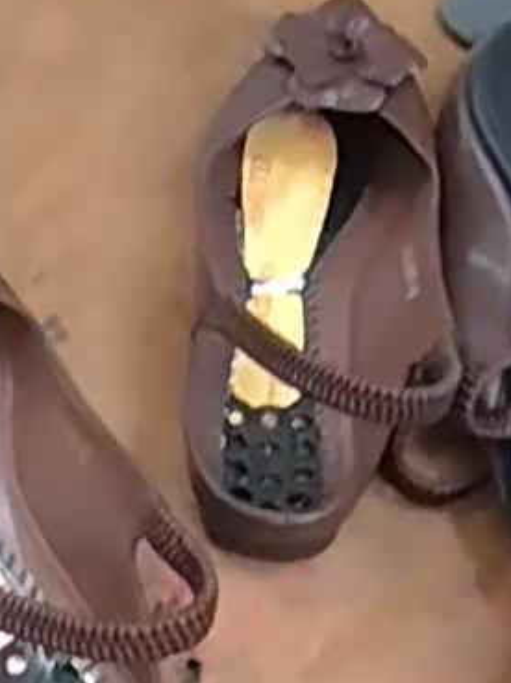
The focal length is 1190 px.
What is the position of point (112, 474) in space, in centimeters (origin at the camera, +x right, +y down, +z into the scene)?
(-4.7, 4.4, 38.9)

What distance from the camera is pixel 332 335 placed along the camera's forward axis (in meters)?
0.466

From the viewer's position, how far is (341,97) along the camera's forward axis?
0.503 m

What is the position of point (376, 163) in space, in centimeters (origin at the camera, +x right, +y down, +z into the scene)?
(5.1, -7.5, 52.8)

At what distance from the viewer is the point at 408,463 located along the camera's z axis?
436 millimetres

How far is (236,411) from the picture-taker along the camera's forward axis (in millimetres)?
447

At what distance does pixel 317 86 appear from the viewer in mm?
500

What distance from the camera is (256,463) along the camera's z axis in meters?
0.429

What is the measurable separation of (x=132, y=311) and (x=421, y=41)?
0.234m

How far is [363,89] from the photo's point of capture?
0.504 meters

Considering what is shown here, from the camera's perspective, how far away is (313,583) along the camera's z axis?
410 millimetres

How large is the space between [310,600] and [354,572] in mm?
20

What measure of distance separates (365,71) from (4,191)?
0.159 meters

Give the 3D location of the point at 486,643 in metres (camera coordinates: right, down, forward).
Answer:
(0.078, 0.102, 0.405)

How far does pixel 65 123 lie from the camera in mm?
543

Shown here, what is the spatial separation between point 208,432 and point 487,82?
206 mm
